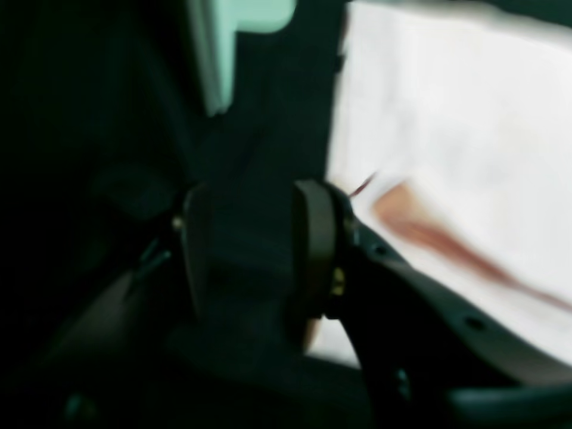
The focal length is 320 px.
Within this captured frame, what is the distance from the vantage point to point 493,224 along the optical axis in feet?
0.895

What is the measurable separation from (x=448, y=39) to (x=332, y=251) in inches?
12.87

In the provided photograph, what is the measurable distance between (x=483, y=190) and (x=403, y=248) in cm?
8.7

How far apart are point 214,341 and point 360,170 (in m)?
0.179

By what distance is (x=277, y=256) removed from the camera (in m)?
0.251

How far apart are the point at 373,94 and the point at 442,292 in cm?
26.7

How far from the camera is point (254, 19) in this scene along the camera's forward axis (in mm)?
317

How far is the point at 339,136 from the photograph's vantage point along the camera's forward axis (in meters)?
0.286

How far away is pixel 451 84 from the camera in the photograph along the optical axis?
0.310 m

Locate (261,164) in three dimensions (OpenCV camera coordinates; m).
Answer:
(-0.021, -0.042, 0.272)

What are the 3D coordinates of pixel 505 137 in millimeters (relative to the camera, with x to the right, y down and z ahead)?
(190, -67, 298)

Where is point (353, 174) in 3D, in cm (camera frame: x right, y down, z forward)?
(5.5, -3.3, 27.6)

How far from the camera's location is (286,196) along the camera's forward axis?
264mm

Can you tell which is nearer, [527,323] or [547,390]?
[547,390]

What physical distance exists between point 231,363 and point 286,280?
2.84 inches

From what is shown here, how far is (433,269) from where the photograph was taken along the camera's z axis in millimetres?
258

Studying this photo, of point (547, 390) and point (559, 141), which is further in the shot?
point (559, 141)

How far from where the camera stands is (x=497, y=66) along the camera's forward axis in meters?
0.320

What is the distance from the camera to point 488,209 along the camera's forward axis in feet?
0.908

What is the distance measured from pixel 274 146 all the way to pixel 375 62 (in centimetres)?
12.9
